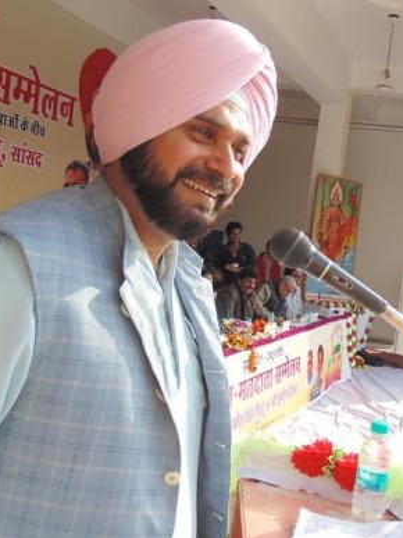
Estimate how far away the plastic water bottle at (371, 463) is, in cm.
148.2
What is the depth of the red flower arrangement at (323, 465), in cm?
162.1
